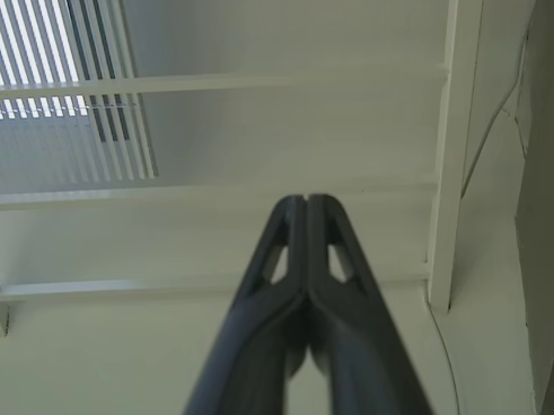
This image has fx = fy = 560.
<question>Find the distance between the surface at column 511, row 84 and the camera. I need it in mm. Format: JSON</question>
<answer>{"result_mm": 1025}</answer>
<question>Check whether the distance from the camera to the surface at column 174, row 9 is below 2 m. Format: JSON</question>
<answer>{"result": true}</answer>
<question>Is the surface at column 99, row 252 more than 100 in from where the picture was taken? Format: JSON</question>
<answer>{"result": false}</answer>
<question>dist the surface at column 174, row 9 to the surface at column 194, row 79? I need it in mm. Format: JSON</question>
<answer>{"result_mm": 233}</answer>
